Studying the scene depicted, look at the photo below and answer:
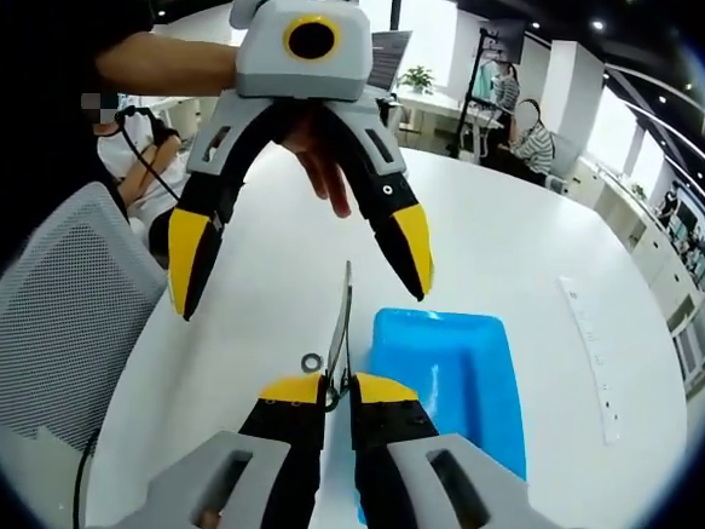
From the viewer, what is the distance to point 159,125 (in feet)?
2.06

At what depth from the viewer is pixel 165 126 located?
65.1 cm

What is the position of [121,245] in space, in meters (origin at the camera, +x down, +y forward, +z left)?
(-0.020, 0.196, 0.254)

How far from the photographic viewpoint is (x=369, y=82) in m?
0.70

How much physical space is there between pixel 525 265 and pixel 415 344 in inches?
10.50

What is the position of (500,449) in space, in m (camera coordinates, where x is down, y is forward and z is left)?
(0.150, 0.141, -0.122)

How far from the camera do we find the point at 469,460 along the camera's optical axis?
0.153 feet

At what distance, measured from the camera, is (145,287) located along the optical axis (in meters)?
0.23

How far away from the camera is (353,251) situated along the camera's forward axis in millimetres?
330

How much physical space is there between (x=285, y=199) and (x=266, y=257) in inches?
5.54

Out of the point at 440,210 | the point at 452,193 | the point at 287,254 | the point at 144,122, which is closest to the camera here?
the point at 287,254

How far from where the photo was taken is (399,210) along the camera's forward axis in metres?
0.13

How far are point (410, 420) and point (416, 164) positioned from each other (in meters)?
0.60

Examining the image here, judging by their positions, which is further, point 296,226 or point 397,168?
point 296,226

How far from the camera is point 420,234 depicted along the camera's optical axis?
0.13 meters

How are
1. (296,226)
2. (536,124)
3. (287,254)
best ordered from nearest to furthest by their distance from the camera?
(287,254)
(296,226)
(536,124)

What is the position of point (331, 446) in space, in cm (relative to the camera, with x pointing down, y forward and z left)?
(14.4, 16.6, 1.5)

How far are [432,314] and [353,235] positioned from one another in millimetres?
179

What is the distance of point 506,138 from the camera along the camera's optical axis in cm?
170.6

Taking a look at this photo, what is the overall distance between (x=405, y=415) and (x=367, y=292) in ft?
0.69

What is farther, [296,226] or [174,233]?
[296,226]

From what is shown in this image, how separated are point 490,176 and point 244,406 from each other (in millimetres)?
741

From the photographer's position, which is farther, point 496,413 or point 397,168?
point 496,413
